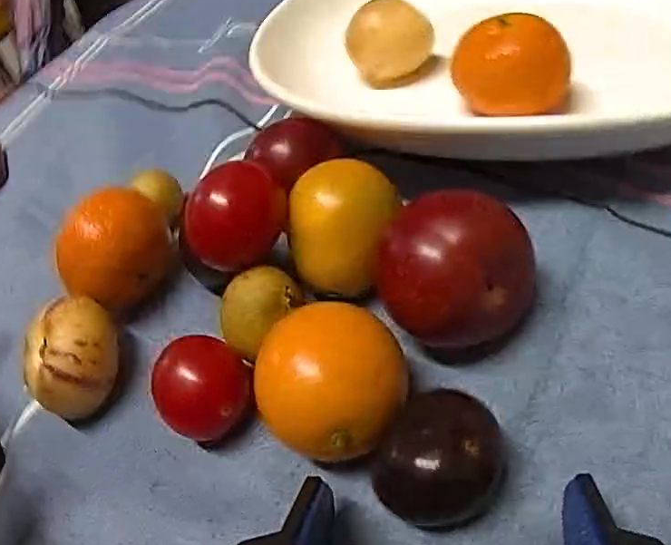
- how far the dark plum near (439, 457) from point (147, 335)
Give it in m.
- 0.125m
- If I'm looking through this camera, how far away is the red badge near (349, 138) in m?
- I can't tell, because I don't see any red badge.
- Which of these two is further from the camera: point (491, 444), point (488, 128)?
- Point (488, 128)
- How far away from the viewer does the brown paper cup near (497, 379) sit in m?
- This photo doesn't show any brown paper cup.
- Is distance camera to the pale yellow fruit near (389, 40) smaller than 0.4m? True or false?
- True
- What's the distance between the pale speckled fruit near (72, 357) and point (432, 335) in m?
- 0.112m
